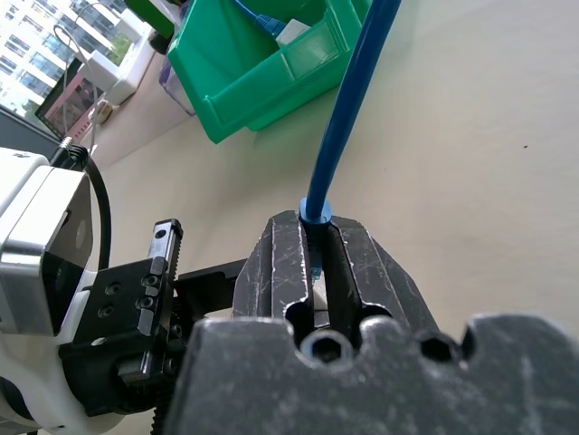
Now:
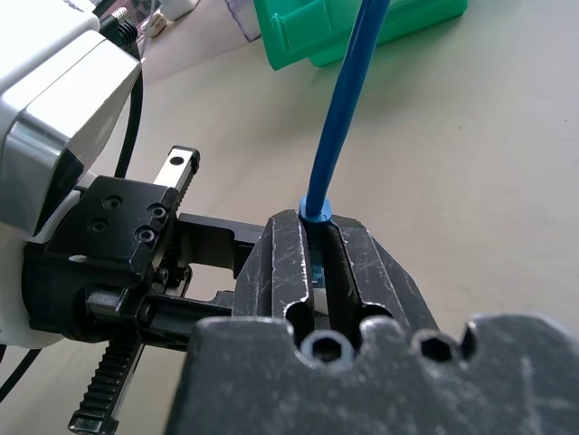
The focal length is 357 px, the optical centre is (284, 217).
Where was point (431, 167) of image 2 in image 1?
[363, 204]
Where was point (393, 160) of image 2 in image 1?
[332, 204]
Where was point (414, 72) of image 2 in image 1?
hidden
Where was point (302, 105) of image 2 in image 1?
[248, 167]
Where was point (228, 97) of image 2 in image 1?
[180, 170]
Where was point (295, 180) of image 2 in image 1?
[253, 237]
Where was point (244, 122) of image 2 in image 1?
[199, 191]
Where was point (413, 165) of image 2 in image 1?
[349, 205]
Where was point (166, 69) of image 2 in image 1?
[118, 151]
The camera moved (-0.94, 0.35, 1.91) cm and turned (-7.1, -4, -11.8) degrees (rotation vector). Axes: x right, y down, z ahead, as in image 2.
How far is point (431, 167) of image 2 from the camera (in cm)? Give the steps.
Match in image 1: (363, 204)
Lens distortion: small
Corrected for the turn = (363, 204) rotated by (7.1, 4, 11.8) degrees = (396, 179)
Disparity in x = 396 - 431 = -35 px
Pixels from centre = 396 - 284 = 112 px
Depth = (focal length × move right - pixels from centre × move ahead) / disparity = (357 × (-0.94) - 112 × 1.91) / (-35) = (-335.58 - 213.92) / (-35) = -549.5 / (-35) = 15.7 cm
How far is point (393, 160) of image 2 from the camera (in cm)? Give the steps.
Match in image 1: (332, 204)
Lens distortion: small
Corrected for the turn = (332, 204) rotated by (7.1, 4, 11.8) degrees = (364, 172)
Disparity in x = 364 - 393 = -29 px
Pixels from centre = 364 - 284 = 80 px
Depth = (focal length × move right - pixels from centre × move ahead) / disparity = (357 × (-0.94) - 80 × 1.91) / (-29) = (-335.58 - 152.8) / (-29) = -488.38 / (-29) = 16.8 cm
